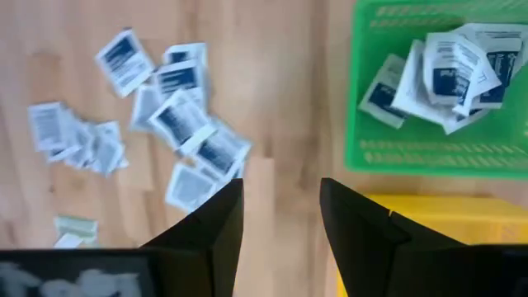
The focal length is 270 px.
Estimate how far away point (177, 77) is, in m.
0.252
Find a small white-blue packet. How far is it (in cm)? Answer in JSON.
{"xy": [376, 101], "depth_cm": 21.9}
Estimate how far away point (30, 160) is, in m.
0.316
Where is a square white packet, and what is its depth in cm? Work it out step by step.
Pixel: (124, 61)
Edges: (111, 41), (139, 84)
Size in the image = √((139 - 111)² + (84 - 41)²) = 51 px
Real size ≈ 5.0 cm
Depth = focal length × real size / size in the image = 270 × 5.0 / 51 = 26.5 cm
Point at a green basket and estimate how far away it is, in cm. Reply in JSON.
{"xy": [483, 151], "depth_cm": 20.3}
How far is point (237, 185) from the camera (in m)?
0.098
